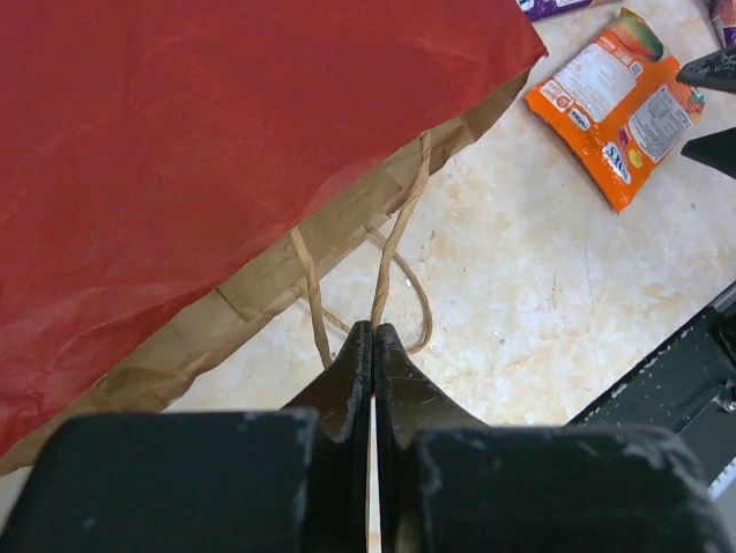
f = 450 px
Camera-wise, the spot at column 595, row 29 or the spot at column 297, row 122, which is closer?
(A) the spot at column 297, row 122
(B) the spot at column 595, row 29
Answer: (A)
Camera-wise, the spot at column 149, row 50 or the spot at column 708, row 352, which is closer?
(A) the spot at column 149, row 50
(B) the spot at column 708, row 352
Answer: (A)
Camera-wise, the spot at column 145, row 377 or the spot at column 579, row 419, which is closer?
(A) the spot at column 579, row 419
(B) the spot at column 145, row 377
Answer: (A)
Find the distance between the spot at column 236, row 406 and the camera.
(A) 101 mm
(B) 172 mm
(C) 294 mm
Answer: (C)
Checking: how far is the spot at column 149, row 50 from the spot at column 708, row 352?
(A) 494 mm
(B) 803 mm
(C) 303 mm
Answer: (A)
